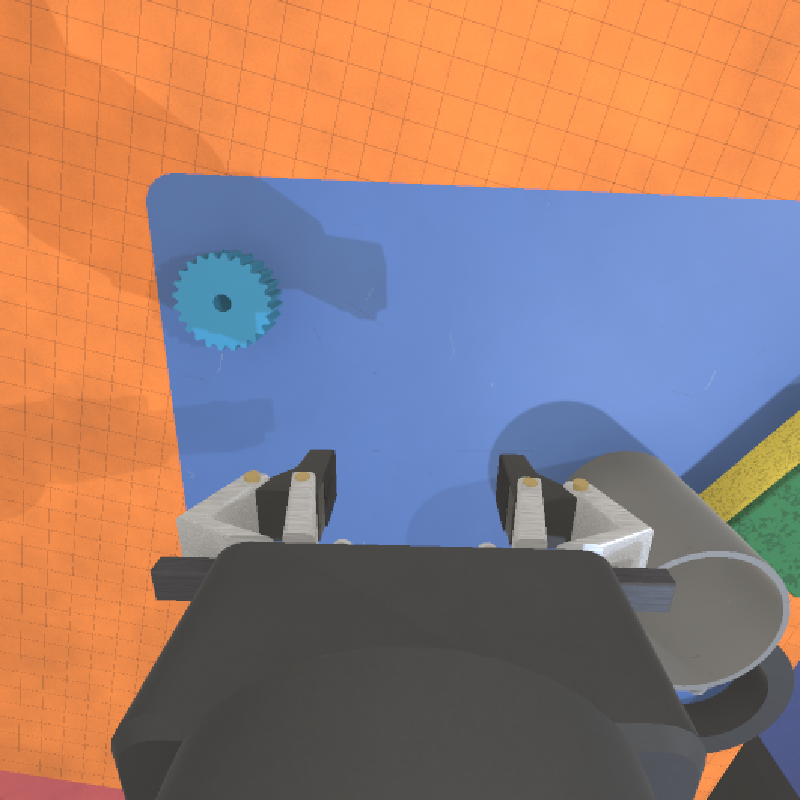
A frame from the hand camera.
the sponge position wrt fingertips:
0.199 metres right, 0.058 metres down, 0.076 metres forward
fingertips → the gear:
0.138 metres
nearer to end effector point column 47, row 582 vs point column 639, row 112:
point column 639, row 112
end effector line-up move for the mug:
0.155 metres right, 0.106 metres down
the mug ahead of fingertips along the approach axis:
0.057 metres
